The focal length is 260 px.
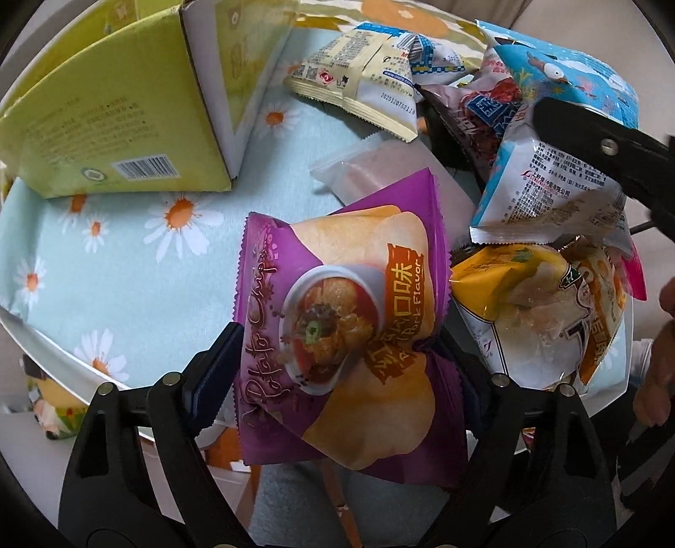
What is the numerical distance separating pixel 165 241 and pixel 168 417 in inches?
4.35

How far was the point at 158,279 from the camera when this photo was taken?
12.2cm

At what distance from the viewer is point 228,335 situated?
0.294 feet

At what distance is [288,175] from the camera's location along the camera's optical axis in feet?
0.480

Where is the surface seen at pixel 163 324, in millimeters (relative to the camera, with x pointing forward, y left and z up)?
(116, 96, -35)

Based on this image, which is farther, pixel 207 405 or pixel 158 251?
pixel 158 251

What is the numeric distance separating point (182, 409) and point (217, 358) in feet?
0.078

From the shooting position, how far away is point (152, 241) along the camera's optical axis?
0.418 ft

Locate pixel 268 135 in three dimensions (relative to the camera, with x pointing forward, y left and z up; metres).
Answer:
(0.154, 0.047, 0.083)

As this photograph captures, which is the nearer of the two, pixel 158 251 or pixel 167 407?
pixel 167 407

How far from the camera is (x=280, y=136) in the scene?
0.155m

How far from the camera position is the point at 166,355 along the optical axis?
0.363 ft

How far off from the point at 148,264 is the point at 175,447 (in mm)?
117

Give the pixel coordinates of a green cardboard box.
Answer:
[118,118]

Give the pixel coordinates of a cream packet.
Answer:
[363,84]

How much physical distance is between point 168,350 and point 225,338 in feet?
0.192

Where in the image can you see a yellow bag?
(527, 304)

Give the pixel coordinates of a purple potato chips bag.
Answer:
(337, 337)

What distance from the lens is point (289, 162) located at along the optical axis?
14.9 centimetres

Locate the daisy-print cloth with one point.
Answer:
(105,261)

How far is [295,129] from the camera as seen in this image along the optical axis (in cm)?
15.7
